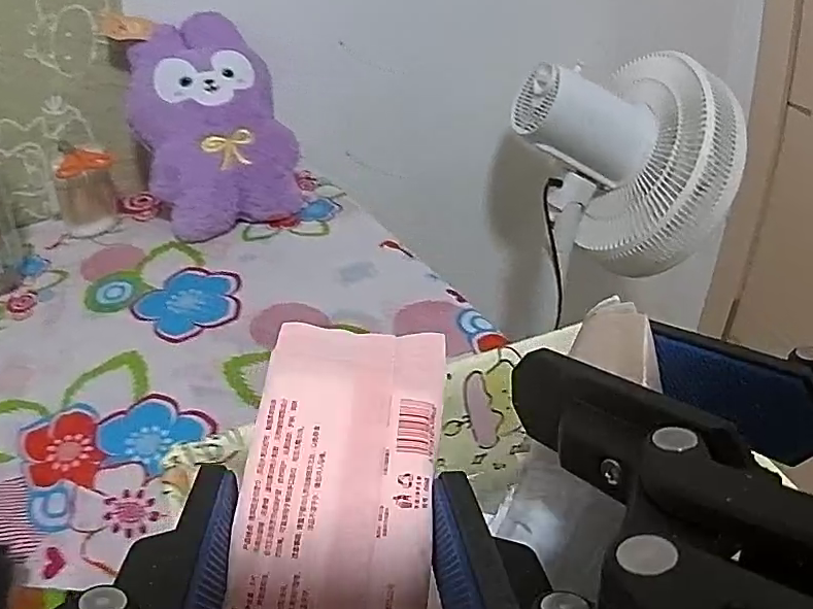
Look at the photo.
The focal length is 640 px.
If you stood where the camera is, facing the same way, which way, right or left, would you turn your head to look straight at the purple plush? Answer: Left.
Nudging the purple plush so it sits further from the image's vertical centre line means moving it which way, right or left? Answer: Left.
